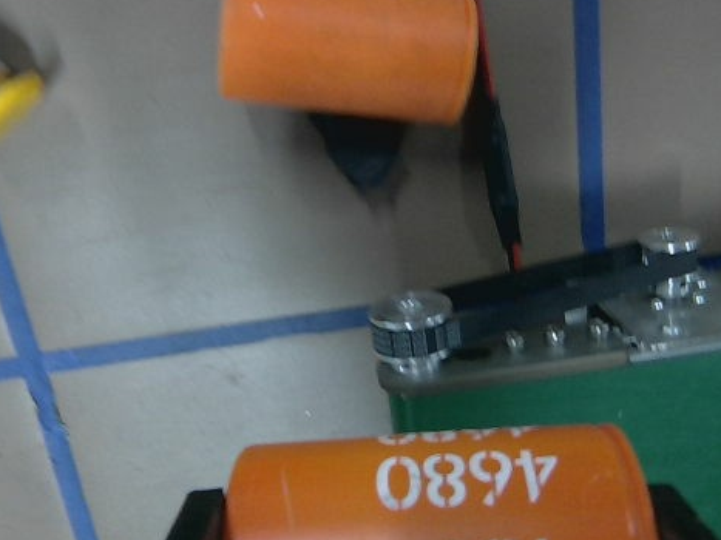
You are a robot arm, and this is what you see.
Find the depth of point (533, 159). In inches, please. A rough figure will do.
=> 11 inches
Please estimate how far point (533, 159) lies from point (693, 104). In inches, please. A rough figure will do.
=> 3 inches
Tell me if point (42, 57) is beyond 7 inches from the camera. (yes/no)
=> yes
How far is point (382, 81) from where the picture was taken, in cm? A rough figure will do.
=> 23 centimetres
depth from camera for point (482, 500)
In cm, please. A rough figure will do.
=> 14 centimetres
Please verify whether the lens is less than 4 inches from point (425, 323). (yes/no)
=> no
